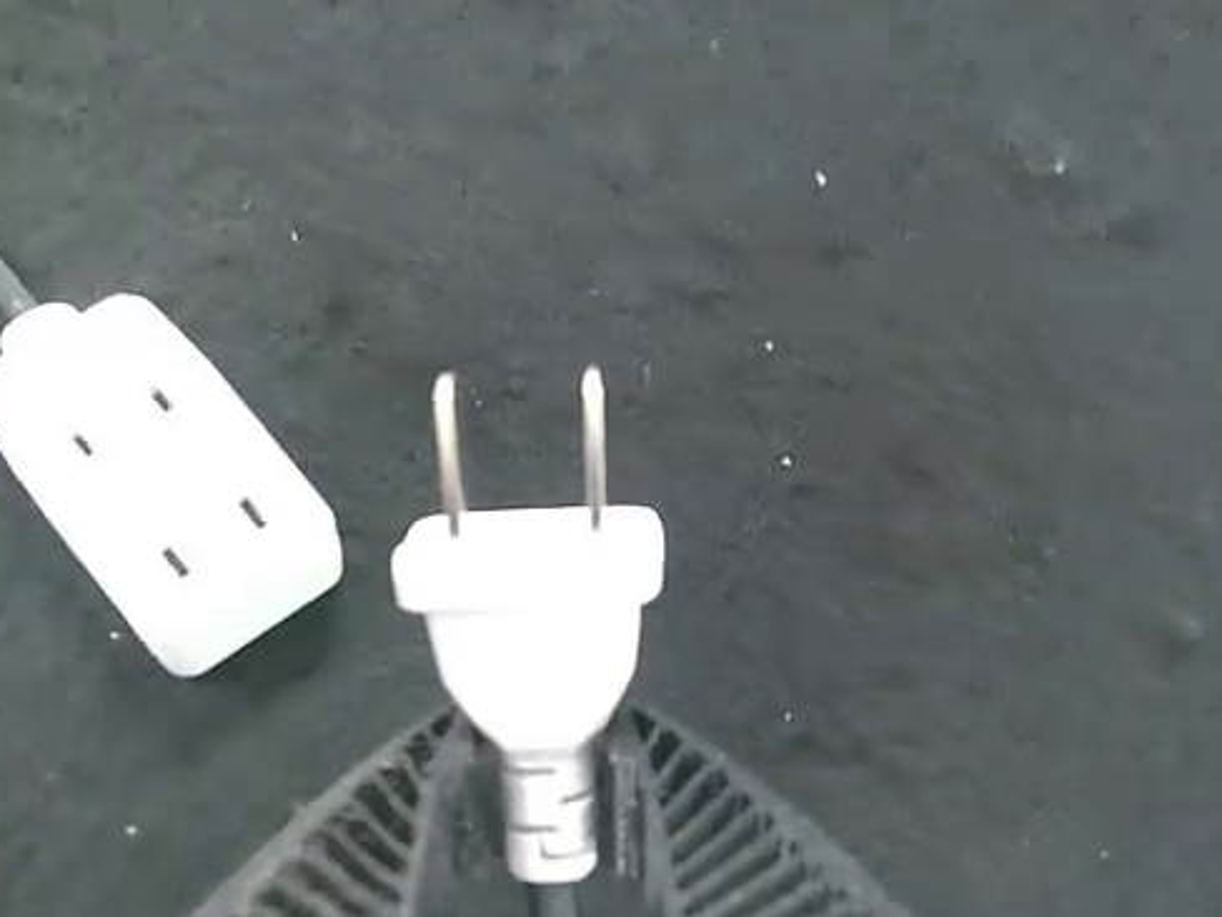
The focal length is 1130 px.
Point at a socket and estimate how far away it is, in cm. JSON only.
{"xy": [151, 477], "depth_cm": 15.2}
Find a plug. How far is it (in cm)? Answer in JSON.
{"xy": [529, 602], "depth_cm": 10.9}
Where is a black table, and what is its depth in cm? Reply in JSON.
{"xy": [1047, 377], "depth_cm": 22.2}
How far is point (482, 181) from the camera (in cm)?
20.8
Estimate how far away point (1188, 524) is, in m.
0.218
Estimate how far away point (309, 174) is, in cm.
20.0
